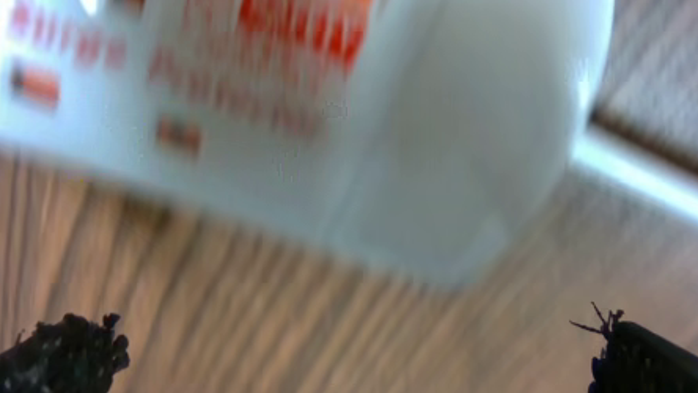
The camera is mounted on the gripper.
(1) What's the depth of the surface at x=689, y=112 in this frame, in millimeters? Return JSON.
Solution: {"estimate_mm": 103}
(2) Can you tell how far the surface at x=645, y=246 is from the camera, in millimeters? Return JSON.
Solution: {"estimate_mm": 124}
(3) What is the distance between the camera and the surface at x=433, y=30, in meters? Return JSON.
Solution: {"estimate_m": 0.071}
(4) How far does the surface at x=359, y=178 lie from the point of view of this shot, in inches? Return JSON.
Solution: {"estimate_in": 3.4}
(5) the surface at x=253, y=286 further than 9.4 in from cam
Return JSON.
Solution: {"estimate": false}
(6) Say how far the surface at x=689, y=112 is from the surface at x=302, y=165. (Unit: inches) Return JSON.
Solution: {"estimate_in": 3.2}
